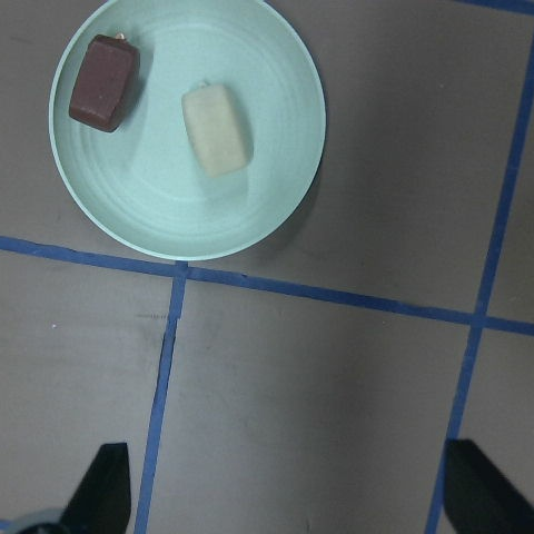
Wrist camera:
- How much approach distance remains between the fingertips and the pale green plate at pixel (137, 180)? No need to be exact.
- about 25 cm
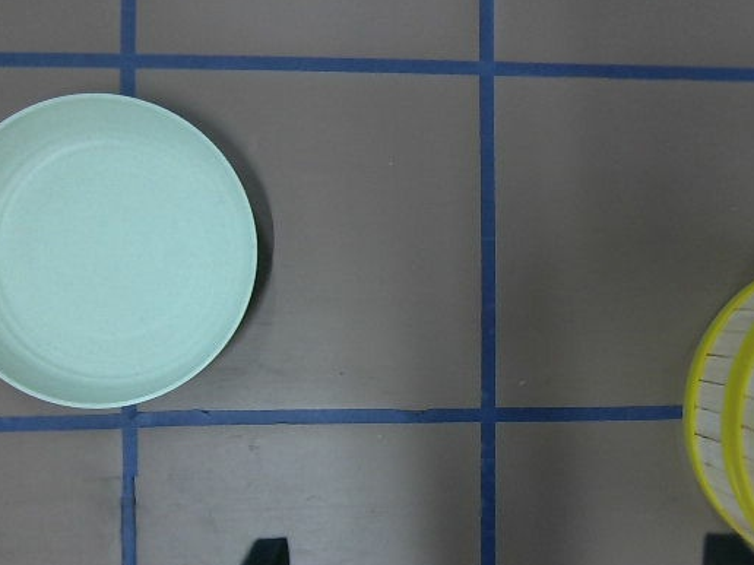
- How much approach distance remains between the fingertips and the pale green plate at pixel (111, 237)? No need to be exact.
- about 30 cm
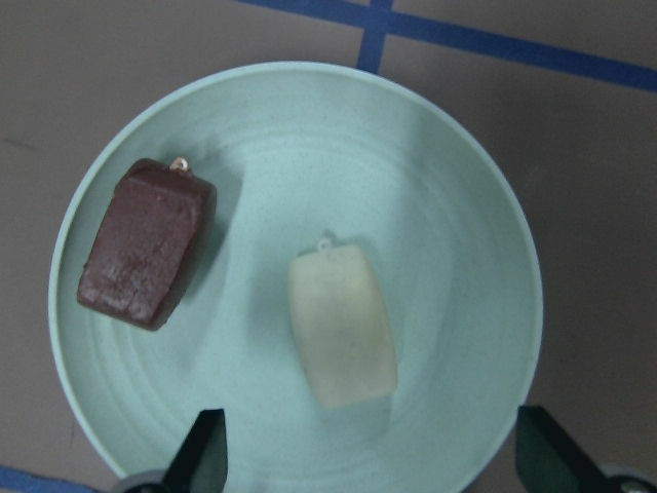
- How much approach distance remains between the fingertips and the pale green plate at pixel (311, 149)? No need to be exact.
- about 6 cm
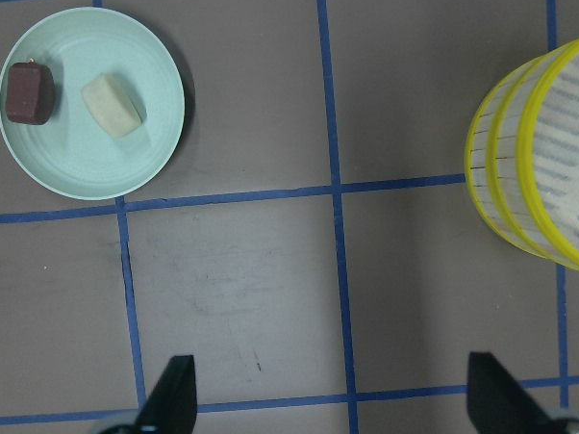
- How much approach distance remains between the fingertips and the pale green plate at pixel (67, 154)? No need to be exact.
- about 34 cm
